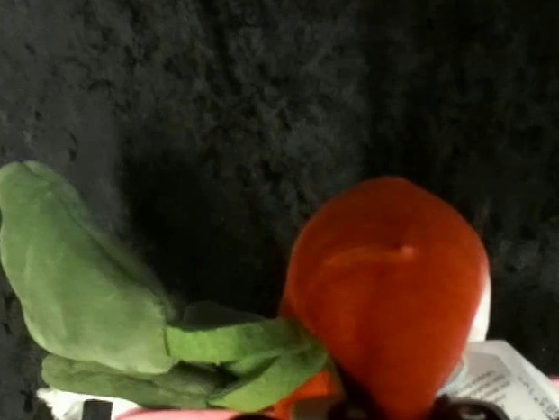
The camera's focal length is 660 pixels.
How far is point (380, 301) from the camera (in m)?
0.16
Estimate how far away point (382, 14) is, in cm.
24.0
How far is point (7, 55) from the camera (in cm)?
27.4
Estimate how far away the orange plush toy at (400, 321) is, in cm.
18.0
